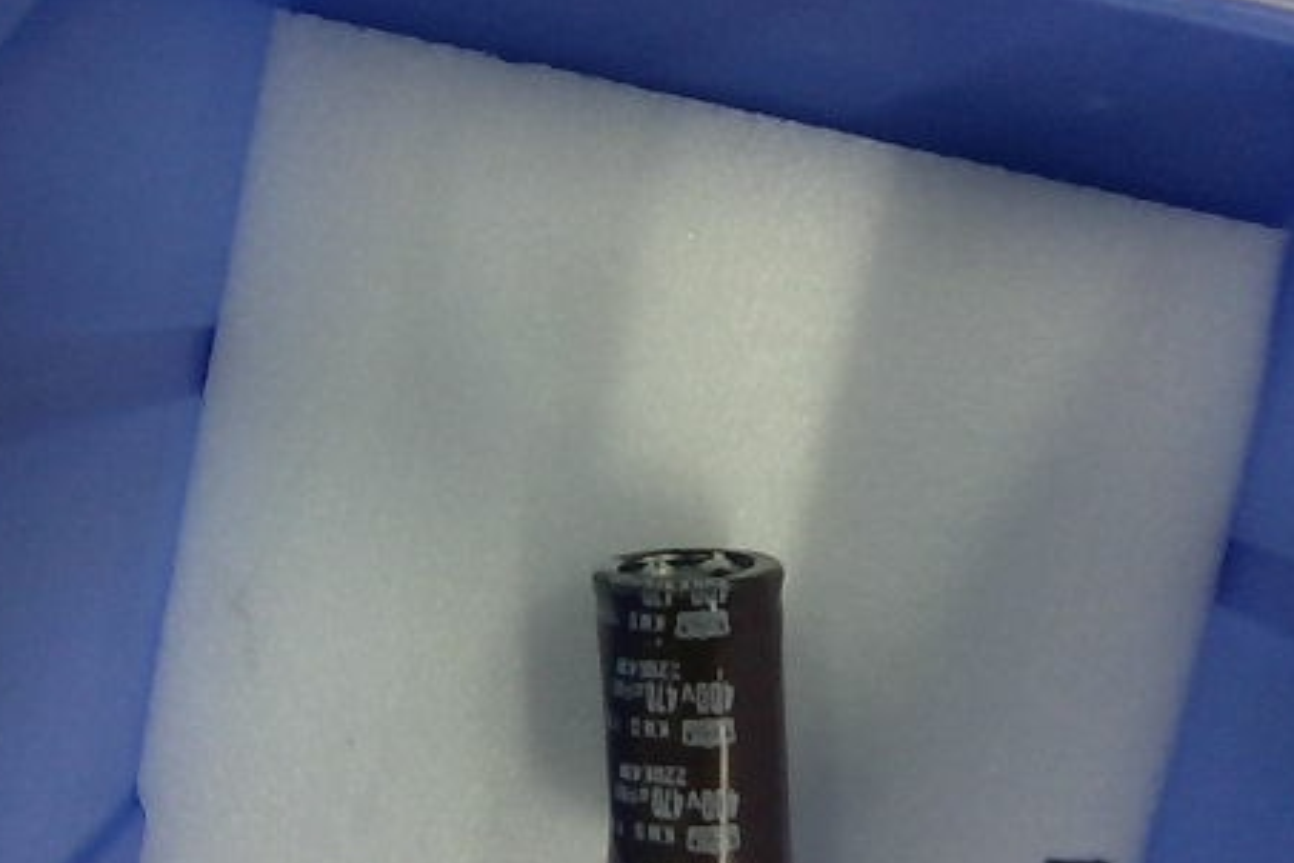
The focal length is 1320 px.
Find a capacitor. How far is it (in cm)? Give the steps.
Location: (689, 615)
Endpoints: (607, 733), (784, 729)
Size in pixels = √((784 - 607)² + (733 - 729)²) = 177 px
Actual size ≈ 2.9 cm
Distance = focal length · actual size / size in pixels = 1320 · 2.9 / 177 = 21.6 cm
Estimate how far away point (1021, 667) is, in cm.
23.3
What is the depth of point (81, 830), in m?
0.21
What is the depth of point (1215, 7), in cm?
18.0
